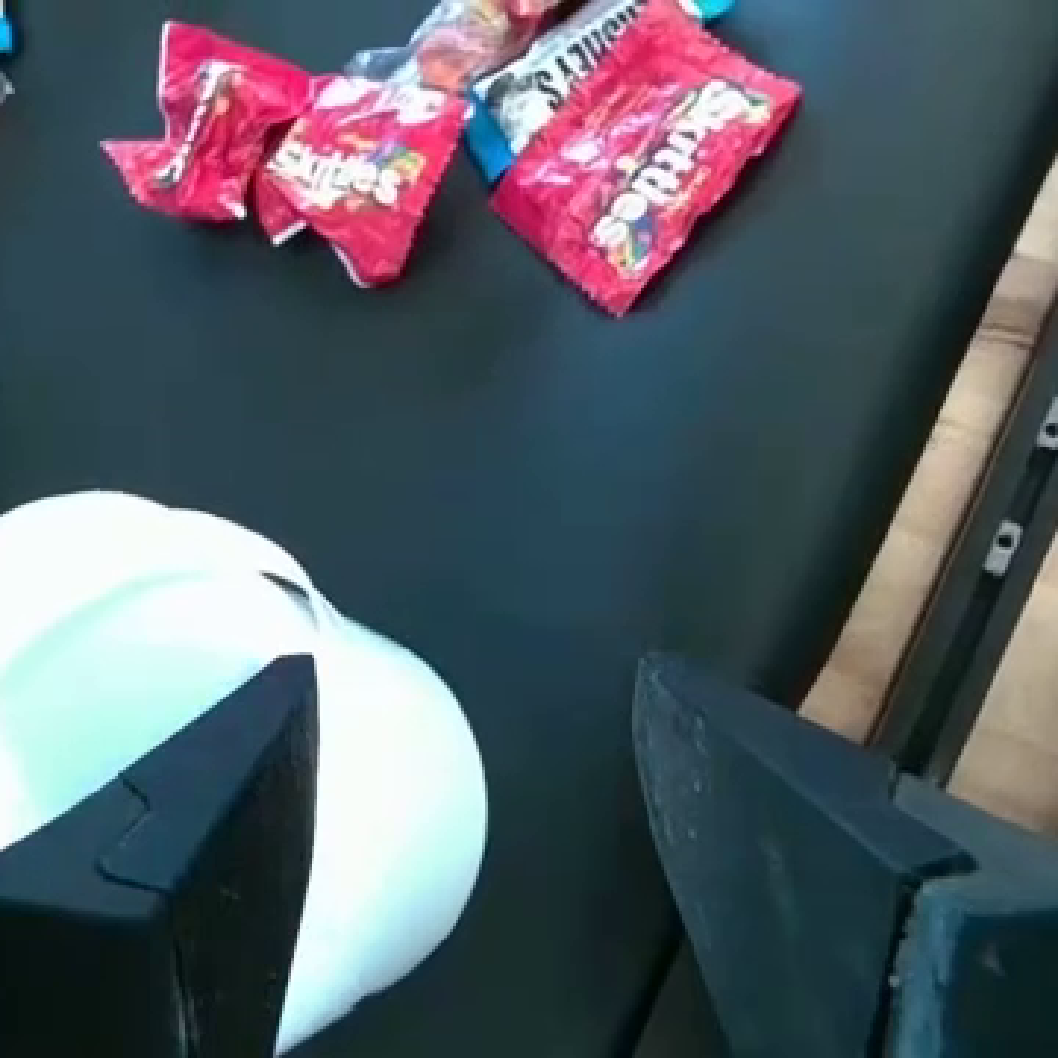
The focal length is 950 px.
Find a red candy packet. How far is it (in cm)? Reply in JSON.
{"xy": [671, 116], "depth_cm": 29.1}
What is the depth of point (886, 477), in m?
0.274
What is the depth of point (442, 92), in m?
0.329
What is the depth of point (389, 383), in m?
0.327
